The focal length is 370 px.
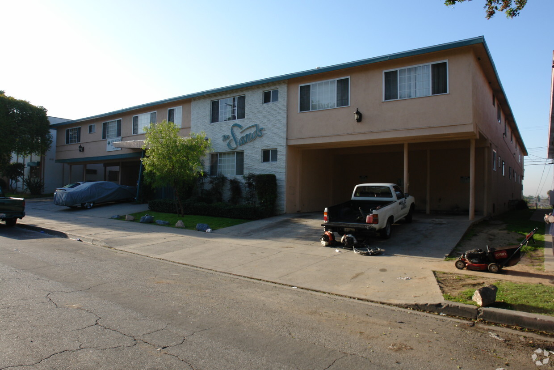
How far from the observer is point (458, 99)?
1339 centimetres

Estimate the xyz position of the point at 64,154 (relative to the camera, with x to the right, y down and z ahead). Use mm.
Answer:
(-18214, -2638, 31438)

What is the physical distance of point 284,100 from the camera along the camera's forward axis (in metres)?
17.8

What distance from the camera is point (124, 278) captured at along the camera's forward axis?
7.27 m

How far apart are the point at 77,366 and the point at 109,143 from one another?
26035mm

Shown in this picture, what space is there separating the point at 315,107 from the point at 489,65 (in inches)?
288

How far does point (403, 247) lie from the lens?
10.7 meters

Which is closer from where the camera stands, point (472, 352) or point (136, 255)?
point (472, 352)

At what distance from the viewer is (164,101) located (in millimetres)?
22609

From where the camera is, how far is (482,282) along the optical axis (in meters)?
6.88

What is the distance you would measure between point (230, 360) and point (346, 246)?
7379 mm

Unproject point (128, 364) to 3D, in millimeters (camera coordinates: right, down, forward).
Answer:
(-1490, 1791, 3674)

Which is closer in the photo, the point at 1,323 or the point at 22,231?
the point at 1,323

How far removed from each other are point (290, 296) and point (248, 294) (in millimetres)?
737

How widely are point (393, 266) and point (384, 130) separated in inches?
302

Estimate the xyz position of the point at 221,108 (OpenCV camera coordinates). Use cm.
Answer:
(-309, -425, 2042)

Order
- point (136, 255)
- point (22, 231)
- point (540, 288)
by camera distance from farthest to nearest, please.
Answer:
point (22, 231) → point (136, 255) → point (540, 288)

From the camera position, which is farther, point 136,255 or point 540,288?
point 136,255

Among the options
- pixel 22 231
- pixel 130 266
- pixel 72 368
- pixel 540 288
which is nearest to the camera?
pixel 72 368

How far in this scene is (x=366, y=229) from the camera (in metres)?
10.6

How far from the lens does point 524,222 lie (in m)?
14.8

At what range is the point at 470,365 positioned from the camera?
12.5 feet

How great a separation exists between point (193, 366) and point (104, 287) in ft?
12.1
